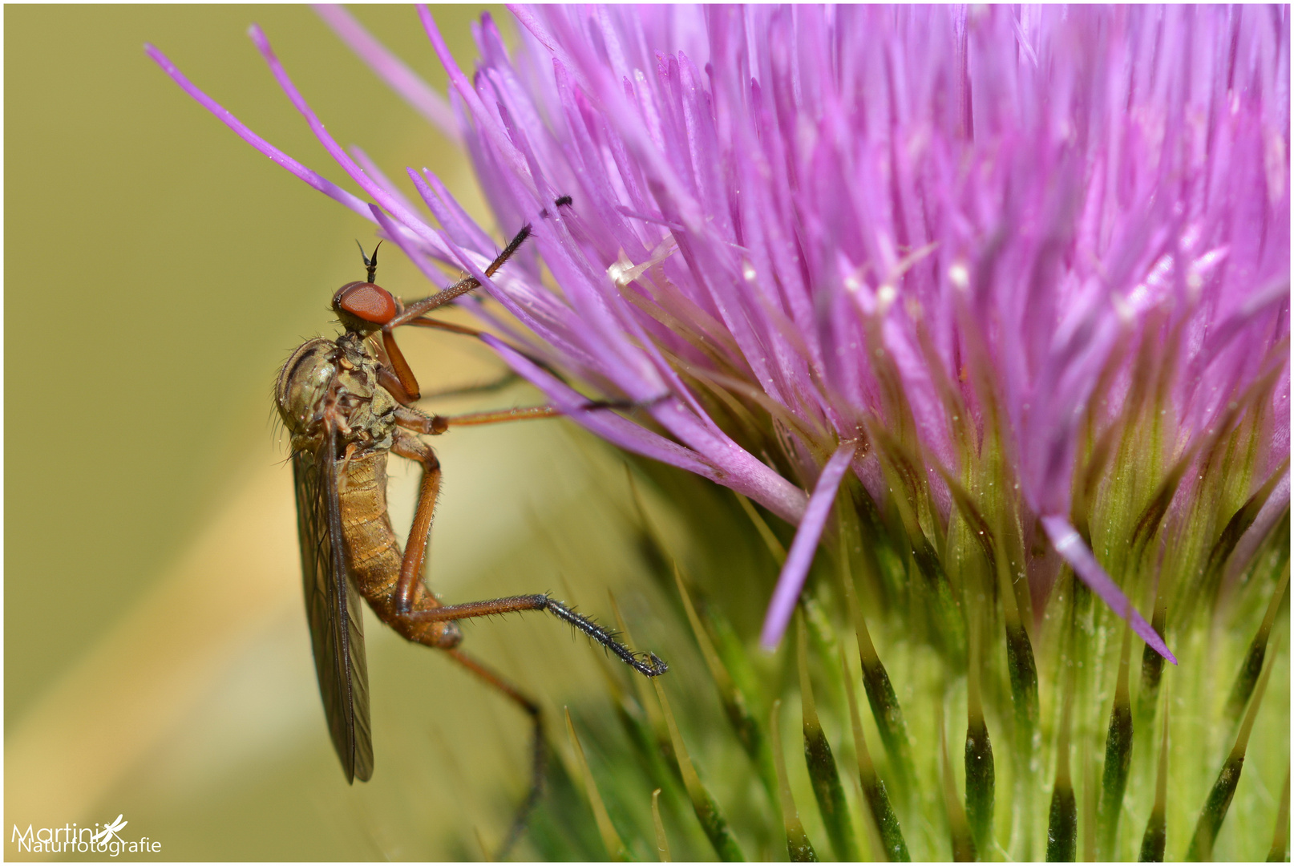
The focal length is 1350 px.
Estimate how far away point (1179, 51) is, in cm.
2.6
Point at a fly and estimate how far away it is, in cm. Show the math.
Pixel: (357, 524)
Opposite edges: (362, 254), (507, 844)
Apparent size = √((507 − 362)² + (844 − 254)²) = 608 px
Physical size ≈ 1.5 cm
Depth = focal length × physical size ÷ apparent size = 1350 × 1.5 ÷ 608 = 3.3 cm
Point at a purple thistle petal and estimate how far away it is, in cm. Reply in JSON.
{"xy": [335, 147], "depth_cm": 2.8}
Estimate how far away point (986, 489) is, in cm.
2.6
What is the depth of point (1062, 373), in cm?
2.4
